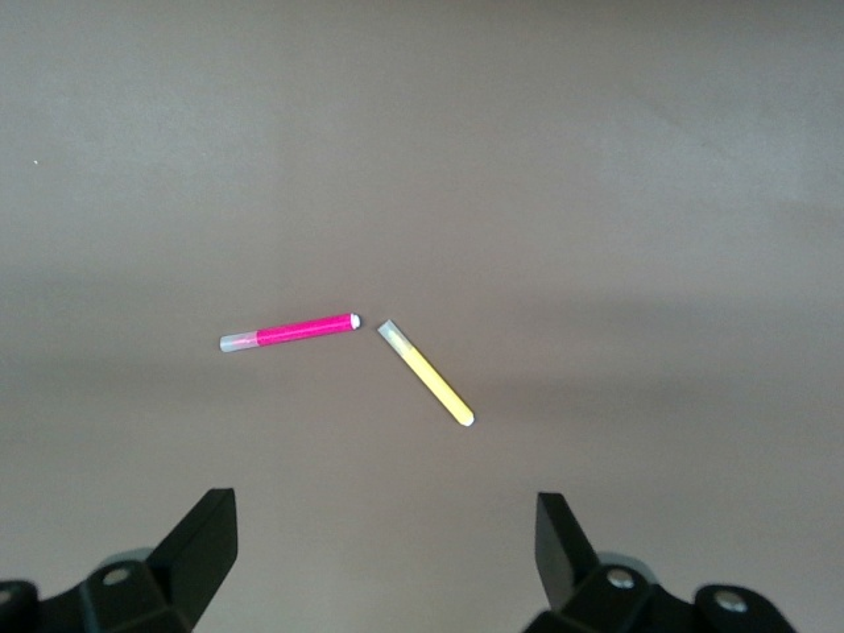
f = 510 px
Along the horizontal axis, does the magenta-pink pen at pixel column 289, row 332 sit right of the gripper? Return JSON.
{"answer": false}

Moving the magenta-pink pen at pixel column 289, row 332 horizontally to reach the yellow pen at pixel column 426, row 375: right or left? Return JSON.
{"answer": "right"}

